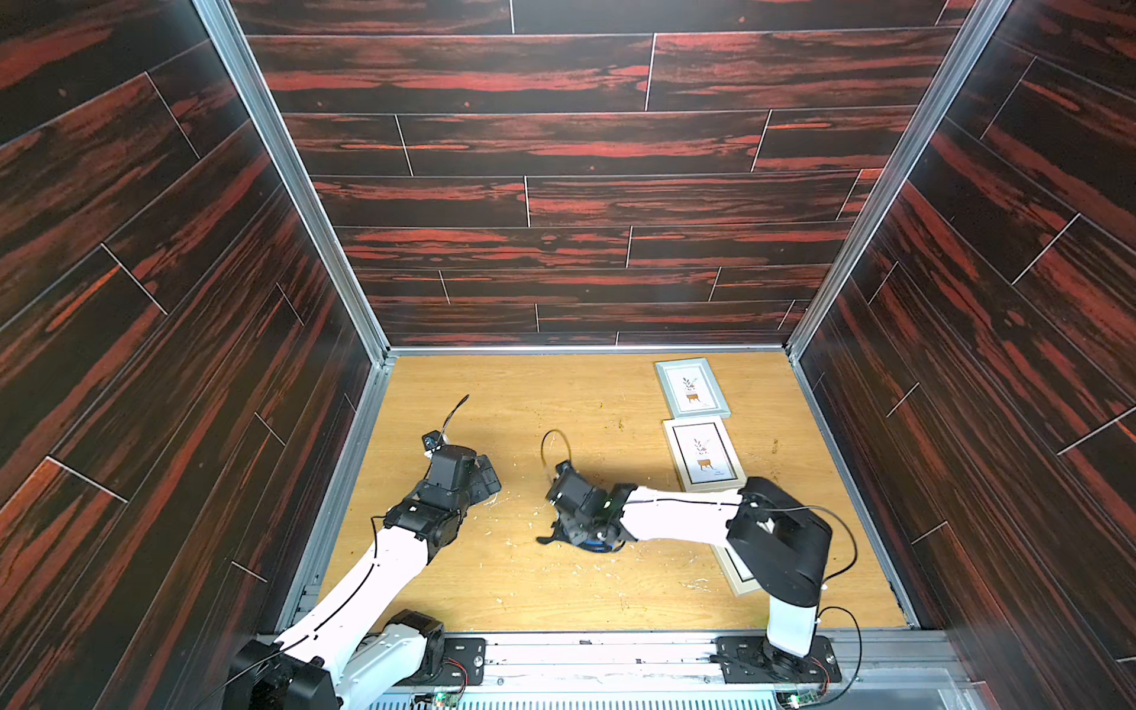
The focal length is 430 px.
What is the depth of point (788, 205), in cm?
92.9
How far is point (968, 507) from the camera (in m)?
0.718
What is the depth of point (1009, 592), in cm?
65.7
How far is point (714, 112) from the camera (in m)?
0.782
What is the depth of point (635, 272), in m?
1.034
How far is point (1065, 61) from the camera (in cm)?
59.0
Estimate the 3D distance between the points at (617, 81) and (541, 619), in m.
0.962
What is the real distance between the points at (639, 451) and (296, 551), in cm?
77.1
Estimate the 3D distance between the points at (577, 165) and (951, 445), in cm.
84.4
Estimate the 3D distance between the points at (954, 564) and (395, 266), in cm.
126.6
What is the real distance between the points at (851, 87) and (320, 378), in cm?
119.0
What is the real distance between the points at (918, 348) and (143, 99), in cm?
128.2
